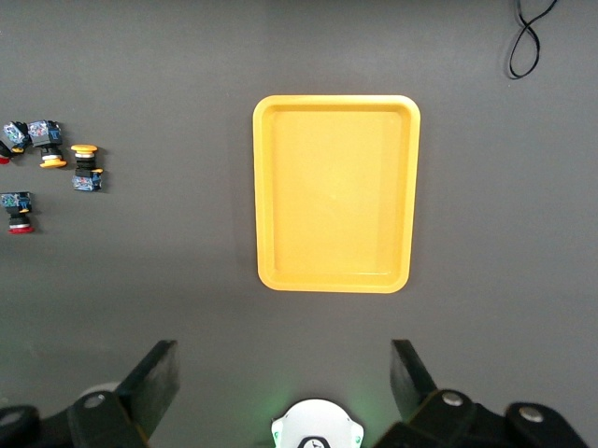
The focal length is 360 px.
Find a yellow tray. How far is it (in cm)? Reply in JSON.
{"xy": [334, 156], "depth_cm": 61.3}
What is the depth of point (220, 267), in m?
0.682
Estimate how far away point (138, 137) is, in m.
0.635
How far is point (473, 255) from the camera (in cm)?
63.9
